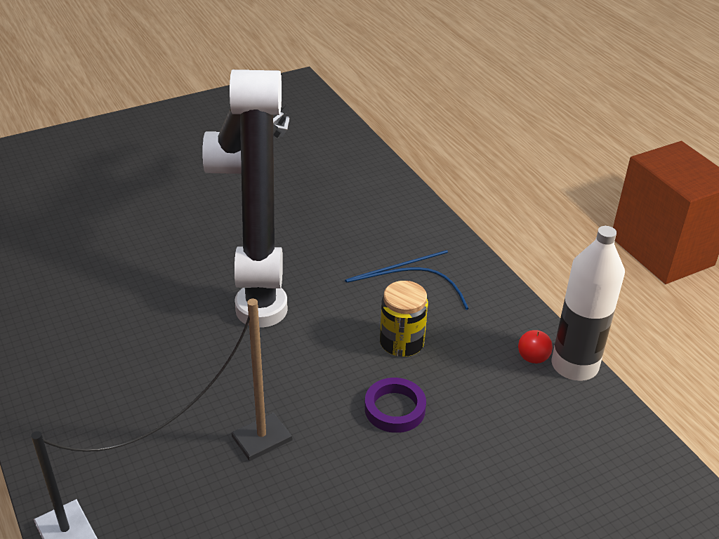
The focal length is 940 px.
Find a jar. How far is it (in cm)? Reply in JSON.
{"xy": [403, 318], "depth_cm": 168.9}
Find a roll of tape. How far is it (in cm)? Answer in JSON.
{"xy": [393, 421], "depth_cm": 160.8}
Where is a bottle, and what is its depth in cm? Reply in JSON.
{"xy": [588, 308], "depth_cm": 161.0}
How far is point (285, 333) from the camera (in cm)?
180.1
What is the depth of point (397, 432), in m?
1.620
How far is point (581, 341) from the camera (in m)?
1.661
